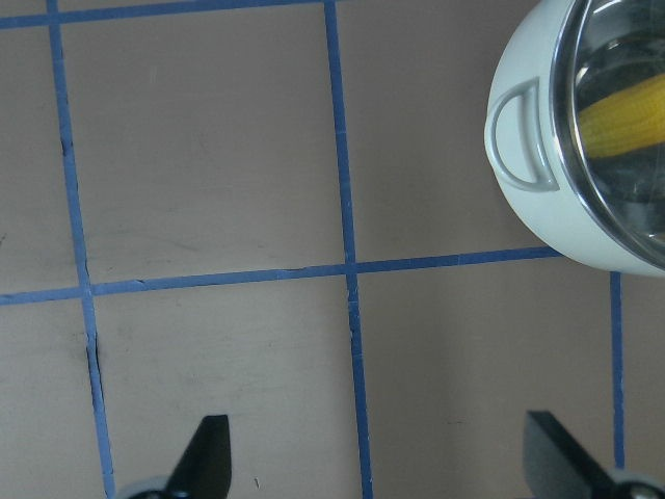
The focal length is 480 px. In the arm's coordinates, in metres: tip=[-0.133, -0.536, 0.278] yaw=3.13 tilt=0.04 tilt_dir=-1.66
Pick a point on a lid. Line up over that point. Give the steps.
Lid: pixel (621, 153)
Where the gripper would land: (348, 294)
Offset right in the picture ≈ 0.202 m
Offset up in the picture ≈ 0.115 m
Picture right, in the arm's axes = (cos(yaw), sin(yaw)) = (cos(3.13), sin(3.13)) = (-1.000, 0.012)
Picture up, in the arm's axes = (-sin(yaw), cos(yaw)) = (-0.012, -1.000)
Move = offset right * picture right + offset up * picture up = 0.202 * (-1.000, 0.012) + 0.115 * (-0.012, -1.000) = (-0.203, -0.113) m
Target = tip + move = (-0.133, -0.536) + (-0.203, -0.113) = (-0.336, -0.649) m
Distance to move = sqrt((-0.203)^2 + (-0.113)^2) = 0.232 m
Already lined up (within 0.02 m)? 0.232 >= 0.02, so no
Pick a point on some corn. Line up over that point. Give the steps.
Corn: pixel (621, 124)
Where the gripper would land: (348, 294)
Offset right in the picture ≈ 0.192 m
Offset up in the picture ≈ 0.134 m
Picture right, in the arm's axes = (cos(yaw), sin(yaw)) = (cos(3.13), sin(3.13)) = (-1.000, 0.012)
Picture up, in the arm's axes = (-sin(yaw), cos(yaw)) = (-0.012, -1.000)
Move = offset right * picture right + offset up * picture up = 0.192 * (-1.000, 0.012) + 0.134 * (-0.012, -1.000) = (-0.194, -0.132) m
Target = tip + move = (-0.133, -0.536) + (-0.194, -0.132) = (-0.327, -0.668) m
Distance to move = sqrt((-0.194)^2 + (-0.132)^2) = 0.235 m
Already lined up (within 0.02 m)? 0.235 >= 0.02, so no
